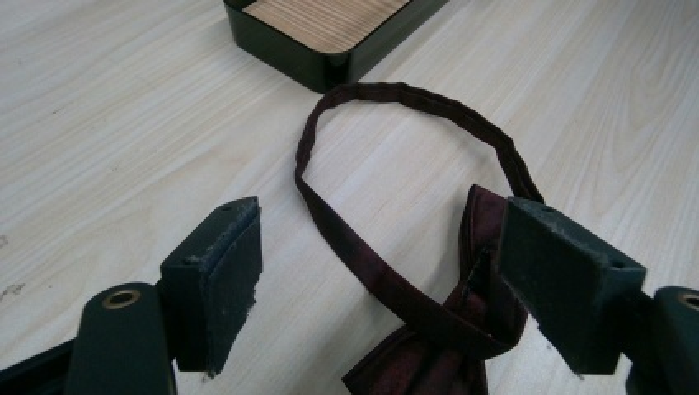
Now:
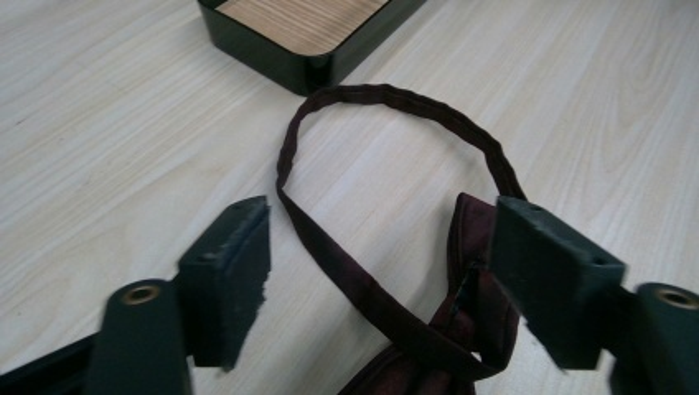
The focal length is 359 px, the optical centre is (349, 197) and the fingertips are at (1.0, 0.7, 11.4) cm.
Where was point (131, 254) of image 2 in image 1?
[155, 235]
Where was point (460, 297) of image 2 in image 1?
[472, 280]
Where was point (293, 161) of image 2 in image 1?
[311, 153]
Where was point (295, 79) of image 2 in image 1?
[314, 77]
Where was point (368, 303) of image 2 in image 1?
[382, 287]
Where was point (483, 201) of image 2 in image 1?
[495, 193]
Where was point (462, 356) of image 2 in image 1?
[474, 333]
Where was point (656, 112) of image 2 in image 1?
[668, 116]
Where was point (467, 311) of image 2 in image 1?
[479, 294]
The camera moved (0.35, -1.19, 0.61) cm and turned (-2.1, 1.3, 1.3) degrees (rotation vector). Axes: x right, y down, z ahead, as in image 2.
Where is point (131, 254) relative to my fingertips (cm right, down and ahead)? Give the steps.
Same point in image 1: (155, 235)
Lens distortion: small
Without the rotation = (155, 235) rotated by (2.1, -1.3, -1.3) degrees = (146, 227)
Parallax in y = 227 - 254 = -27 px
Pixels from centre = 227 - 197 = 30 px
Depth = (focal length · move down - pixels from centre · move ahead) / parallax = (359 · (-1.19) - 30 · 0.61) / (-27) = (-427.21 - 18.3) / (-27) = -445.51 / (-27) = 16.5 cm
Right of the camera = (x - centre x) · depth / focal length = (131 - 349) · 16.5 / 359 = -10.0 cm
Down from the camera = (y - centre y) · depth / focal length = (254 - 197) · 16.5 / 359 = 2.6 cm
Offset = (right, down, depth) - fingertips = (-10.0, 2.6, 16.5) - (1.0, 0.7, 11.4) = (-11.0, 1.9, 5.1) cm
Between the fingers? no
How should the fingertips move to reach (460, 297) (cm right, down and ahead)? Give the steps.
Same point in image 1: (472, 280)
Lens distortion: small
Without the rotation = (472, 280) rotated by (2.1, -1.3, -1.3) degrees = (464, 263)
Parallax in y = 263 - 297 = -34 px
Pixels from centre = 263 - 197 = 66 px
Depth = (focal length · move down - pixels from centre · move ahead) / parallax = (359 · (-1.19) - 66 · 0.61) / (-34) = (-427.21 - 40.26) / (-34) = -467.47 / (-34) = 13.7 cm
Right of the camera = (x - centre x) · depth / focal length = (460 - 349) · 13.7 / 359 = 4.2 cm
Down from the camera = (y - centre y) · depth / focal length = (297 - 197) · 13.7 / 359 = 3.8 cm
Offset = (right, down, depth) - fingertips = (4.2, 3.8, 13.7) - (1.0, 0.7, 11.4) = (3.2, 3.1, 2.3) cm
Between the fingers? no
